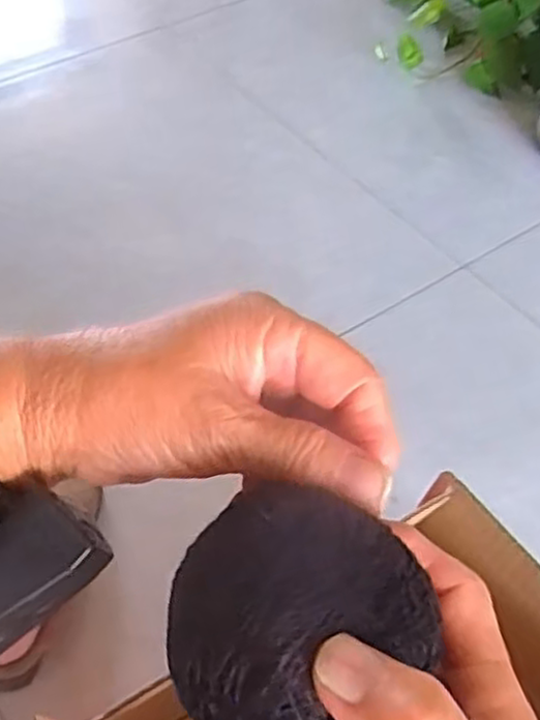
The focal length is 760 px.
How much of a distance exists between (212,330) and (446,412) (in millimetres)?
715

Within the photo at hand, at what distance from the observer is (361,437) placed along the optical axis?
10.04 inches

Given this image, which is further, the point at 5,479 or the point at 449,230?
the point at 449,230

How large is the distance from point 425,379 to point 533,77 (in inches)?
29.75

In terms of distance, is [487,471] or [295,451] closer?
[295,451]

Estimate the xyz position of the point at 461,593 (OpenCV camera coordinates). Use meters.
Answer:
(0.063, 0.077, 0.248)

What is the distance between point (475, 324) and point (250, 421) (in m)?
0.830

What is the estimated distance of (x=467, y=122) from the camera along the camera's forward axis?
132.8cm

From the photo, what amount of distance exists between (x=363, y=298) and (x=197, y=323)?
798 mm

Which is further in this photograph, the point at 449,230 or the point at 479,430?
the point at 449,230

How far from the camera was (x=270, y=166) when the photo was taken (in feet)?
4.090

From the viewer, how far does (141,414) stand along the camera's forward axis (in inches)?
9.28

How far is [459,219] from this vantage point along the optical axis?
115.1 cm

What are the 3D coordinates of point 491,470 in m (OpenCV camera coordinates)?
(0.256, 0.130, 0.891)

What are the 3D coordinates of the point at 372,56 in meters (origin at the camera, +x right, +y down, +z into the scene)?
(0.174, -0.518, 1.348)

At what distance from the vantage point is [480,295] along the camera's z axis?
106.1 cm

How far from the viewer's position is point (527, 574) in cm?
53.7

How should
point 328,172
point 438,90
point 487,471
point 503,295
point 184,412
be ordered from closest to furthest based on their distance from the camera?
point 184,412
point 487,471
point 503,295
point 328,172
point 438,90

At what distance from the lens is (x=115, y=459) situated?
246 millimetres

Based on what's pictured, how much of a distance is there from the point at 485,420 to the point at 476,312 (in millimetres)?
174

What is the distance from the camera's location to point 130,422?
0.777 feet

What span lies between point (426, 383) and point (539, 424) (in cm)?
14.3

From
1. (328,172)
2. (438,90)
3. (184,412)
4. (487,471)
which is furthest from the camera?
(438,90)
